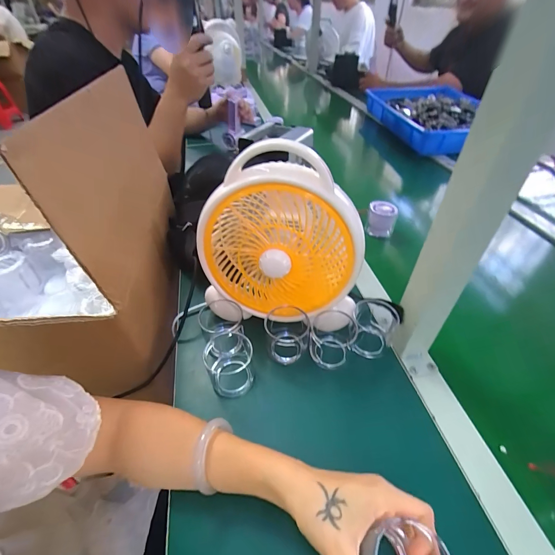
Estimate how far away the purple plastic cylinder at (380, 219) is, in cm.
63.9
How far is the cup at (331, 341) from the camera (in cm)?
41.2
